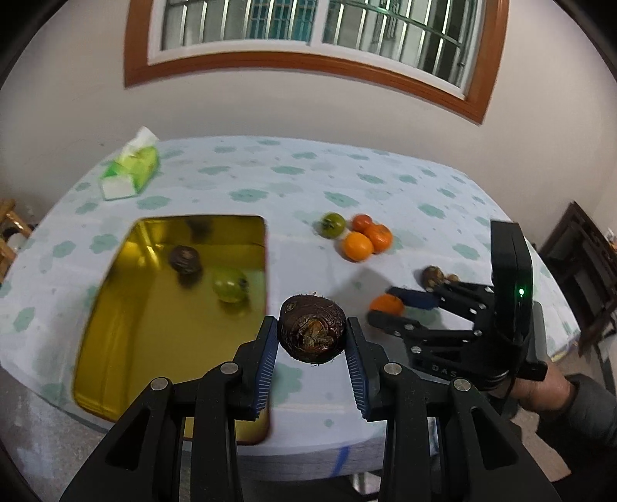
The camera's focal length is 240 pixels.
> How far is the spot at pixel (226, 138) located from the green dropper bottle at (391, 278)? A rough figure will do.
I'd need a view that shows the green dropper bottle, and this one doesn't.
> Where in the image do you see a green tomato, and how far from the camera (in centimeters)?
(230, 285), 23 centimetres
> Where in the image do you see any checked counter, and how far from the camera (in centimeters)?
I'd need a view that shows the checked counter, and this one doesn't.
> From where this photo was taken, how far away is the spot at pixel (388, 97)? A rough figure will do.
Estimated at 70 centimetres.
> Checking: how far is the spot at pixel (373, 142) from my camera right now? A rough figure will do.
Approximately 83 centimetres.
